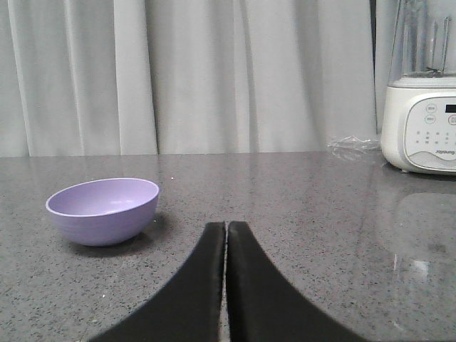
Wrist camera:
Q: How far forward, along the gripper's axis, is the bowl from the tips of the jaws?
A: 0.339 m.
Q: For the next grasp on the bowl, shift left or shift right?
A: Left.
